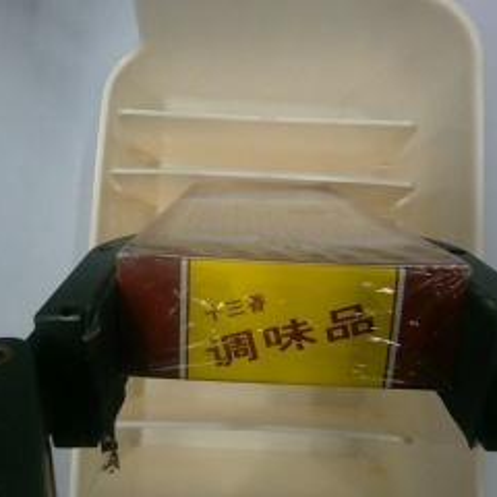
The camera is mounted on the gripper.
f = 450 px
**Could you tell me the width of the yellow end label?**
1.9 centimeters

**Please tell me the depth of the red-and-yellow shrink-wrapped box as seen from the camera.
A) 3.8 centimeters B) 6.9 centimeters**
B

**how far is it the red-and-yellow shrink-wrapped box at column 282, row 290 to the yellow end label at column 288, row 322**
0.5 centimeters

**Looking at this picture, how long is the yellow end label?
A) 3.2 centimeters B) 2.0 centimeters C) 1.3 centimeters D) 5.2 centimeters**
A

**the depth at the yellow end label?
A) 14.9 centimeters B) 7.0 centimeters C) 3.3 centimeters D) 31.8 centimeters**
B

